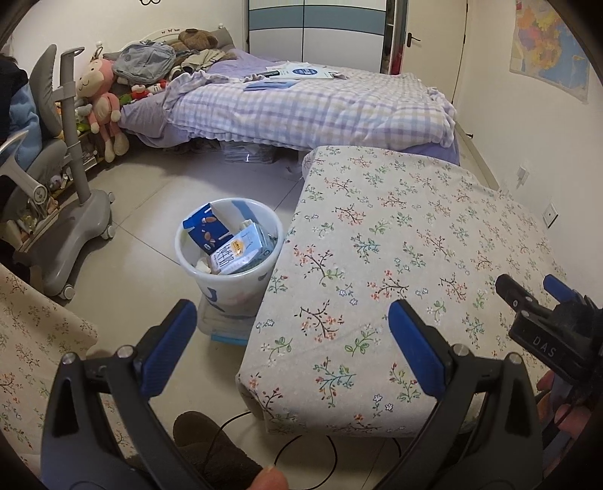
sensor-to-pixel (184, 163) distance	113.3 centimetres
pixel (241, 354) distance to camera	51.6 centimetres
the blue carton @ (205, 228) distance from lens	37.9 centimetres
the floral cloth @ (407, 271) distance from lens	30.7 centimetres
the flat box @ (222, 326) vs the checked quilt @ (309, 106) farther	the checked quilt
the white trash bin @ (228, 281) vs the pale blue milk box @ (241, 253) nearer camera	the white trash bin
